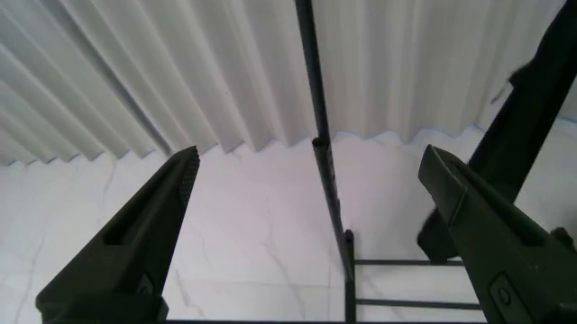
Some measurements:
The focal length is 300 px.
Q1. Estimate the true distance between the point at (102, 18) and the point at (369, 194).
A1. about 124.5 centimetres

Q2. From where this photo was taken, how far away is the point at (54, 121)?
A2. about 157.8 centimetres

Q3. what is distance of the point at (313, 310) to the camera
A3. about 100.0 centimetres

